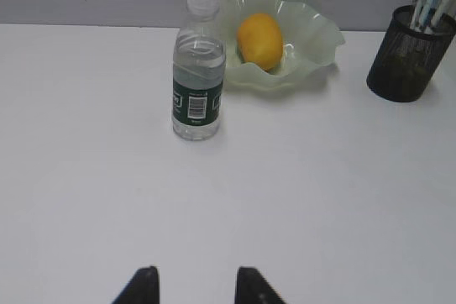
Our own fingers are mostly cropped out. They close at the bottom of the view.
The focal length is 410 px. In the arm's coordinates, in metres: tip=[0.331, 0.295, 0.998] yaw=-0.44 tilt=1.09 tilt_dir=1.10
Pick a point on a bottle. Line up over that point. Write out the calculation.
Bottle: at (197, 76)
Spot straight below the gripper: below the picture
Error right in the picture ≈ 0.016 m
Error up in the picture ≈ 0.325 m
Picture right, in the arm's axes = (cos(yaw), sin(yaw)) = (cos(-0.44), sin(-0.44)) = (0.905, -0.426)
Picture up, in the arm's axes = (-sin(yaw), cos(yaw)) = (0.426, 0.905)
Move = error right * picture right + error up * picture up = 0.016 * (0.905, -0.426) + 0.325 * (0.426, 0.905) = (0.153, 0.287) m
Target = tip + move = (0.331, 0.295) + (0.153, 0.287) = (0.484, 0.582) m
Distance to move = sqrt(0.153^2 + 0.287^2) = 0.325 m
Already lined up (within 0.02 m)? 0.325 >= 0.02, so no
